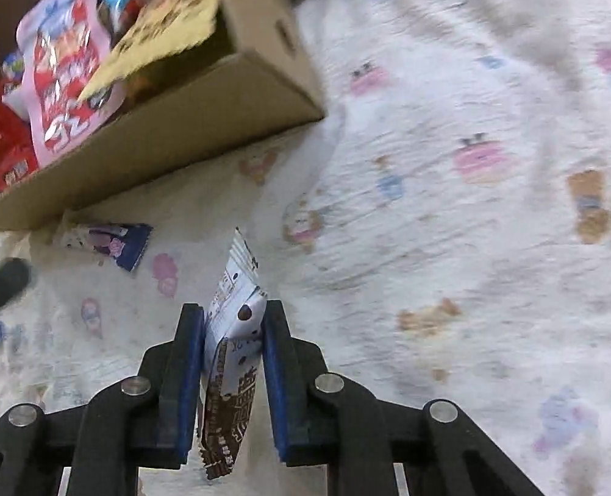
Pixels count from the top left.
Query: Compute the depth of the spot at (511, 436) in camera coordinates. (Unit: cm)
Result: 11.2 cm
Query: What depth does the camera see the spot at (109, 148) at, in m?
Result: 0.135 m
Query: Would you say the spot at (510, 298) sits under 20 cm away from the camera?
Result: yes
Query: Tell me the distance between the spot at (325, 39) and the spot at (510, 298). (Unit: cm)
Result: 16.2 cm
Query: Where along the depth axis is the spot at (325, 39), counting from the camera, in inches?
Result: 7.4 in
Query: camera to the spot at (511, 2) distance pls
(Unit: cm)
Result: 14.0 cm
